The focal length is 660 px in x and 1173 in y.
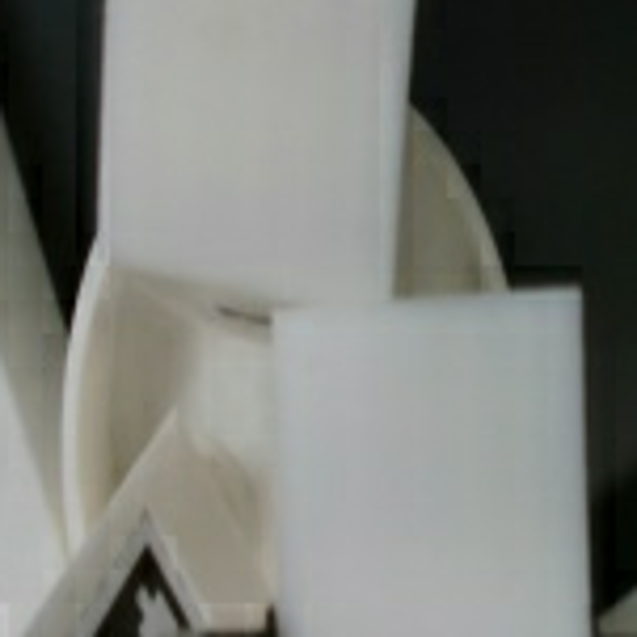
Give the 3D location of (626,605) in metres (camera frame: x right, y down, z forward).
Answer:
(0.081, 0.043, 0.169)

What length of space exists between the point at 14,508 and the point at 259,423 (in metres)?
0.055

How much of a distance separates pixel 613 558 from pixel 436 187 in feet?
0.256

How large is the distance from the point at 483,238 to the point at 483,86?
0.094 feet

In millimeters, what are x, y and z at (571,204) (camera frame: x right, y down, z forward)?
(64, -16, 163)

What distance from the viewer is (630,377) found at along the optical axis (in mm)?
166

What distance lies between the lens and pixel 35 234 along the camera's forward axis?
0.563 feet

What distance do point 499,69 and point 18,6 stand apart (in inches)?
4.58

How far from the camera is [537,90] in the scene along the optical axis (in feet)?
0.529

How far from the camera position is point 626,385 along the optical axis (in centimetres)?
16.6

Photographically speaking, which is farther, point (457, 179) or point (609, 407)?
point (609, 407)

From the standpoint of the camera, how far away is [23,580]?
0.521ft

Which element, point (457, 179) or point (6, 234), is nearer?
point (457, 179)

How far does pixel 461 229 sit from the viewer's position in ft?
0.482

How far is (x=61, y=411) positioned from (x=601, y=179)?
135 millimetres

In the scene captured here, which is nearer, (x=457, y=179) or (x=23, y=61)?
(x=457, y=179)

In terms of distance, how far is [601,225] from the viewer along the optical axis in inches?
6.42

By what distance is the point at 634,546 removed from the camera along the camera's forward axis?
0.170 metres

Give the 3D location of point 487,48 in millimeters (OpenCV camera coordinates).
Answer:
(41, -38, 161)

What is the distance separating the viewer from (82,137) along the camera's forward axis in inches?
6.73
